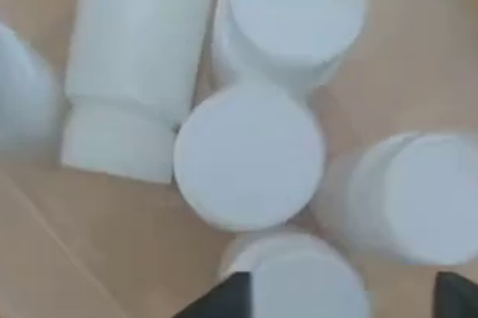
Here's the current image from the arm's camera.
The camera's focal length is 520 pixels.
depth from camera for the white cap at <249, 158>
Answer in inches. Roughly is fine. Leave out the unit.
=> 5
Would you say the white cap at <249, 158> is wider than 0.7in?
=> Yes.
